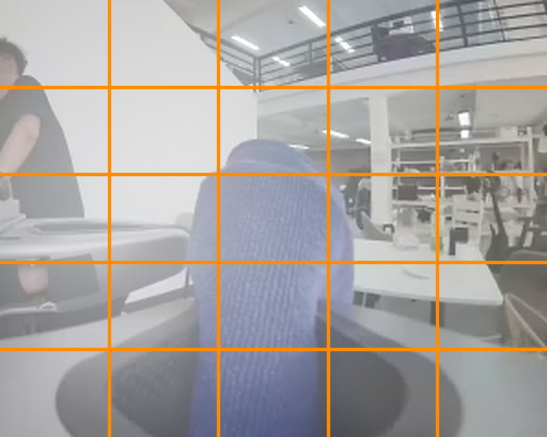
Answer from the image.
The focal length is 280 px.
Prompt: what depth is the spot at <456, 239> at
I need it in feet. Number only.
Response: 3.8

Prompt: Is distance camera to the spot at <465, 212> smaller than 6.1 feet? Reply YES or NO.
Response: NO

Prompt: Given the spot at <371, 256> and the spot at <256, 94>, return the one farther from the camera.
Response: spot at <256, 94>

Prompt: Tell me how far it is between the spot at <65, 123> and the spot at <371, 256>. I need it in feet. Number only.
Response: 6.5

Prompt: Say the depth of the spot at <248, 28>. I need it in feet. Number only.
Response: 22.0

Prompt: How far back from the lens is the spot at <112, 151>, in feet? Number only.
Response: 5.8

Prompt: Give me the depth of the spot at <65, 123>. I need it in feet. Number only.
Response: 4.8

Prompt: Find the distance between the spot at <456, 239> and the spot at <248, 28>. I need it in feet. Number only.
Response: 26.2

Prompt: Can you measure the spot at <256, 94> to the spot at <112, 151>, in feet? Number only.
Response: 12.6

